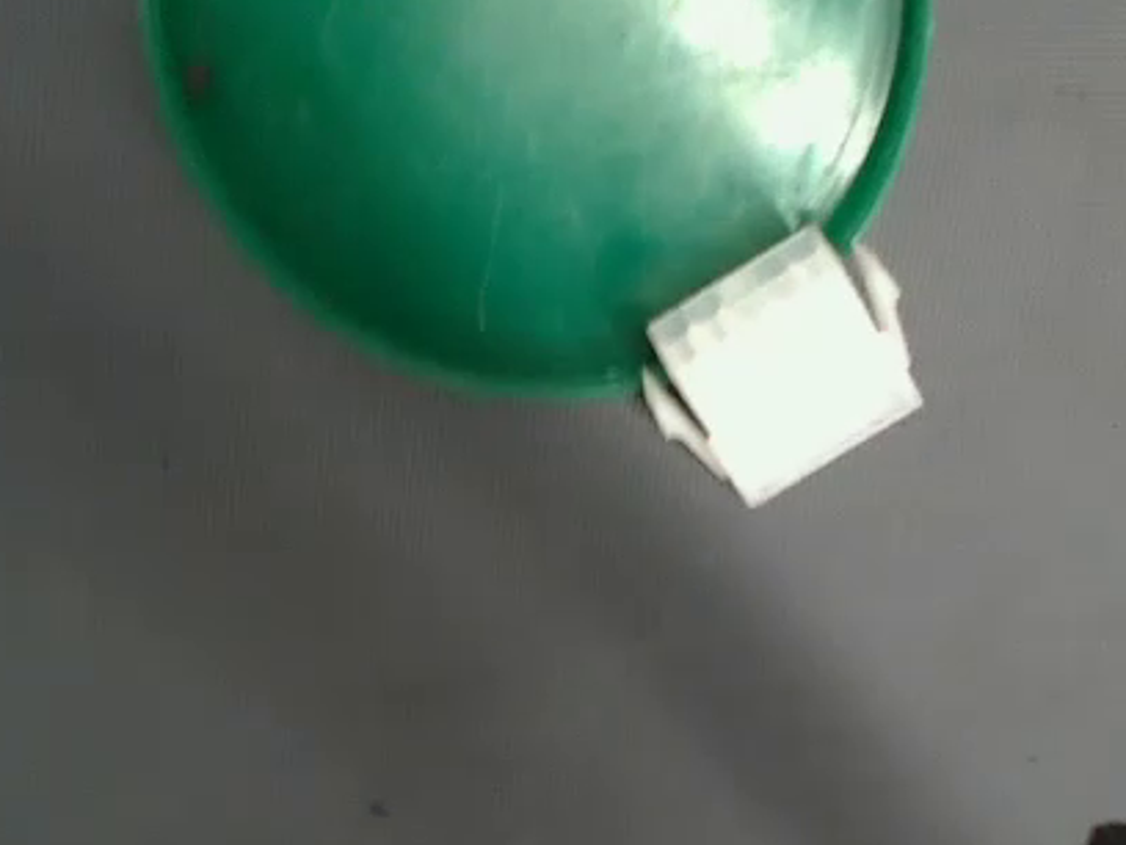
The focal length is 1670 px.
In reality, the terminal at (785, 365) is 30 millimetres wide.
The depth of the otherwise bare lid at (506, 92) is 189 millimetres.
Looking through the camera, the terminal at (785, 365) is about 183 millimetres away.
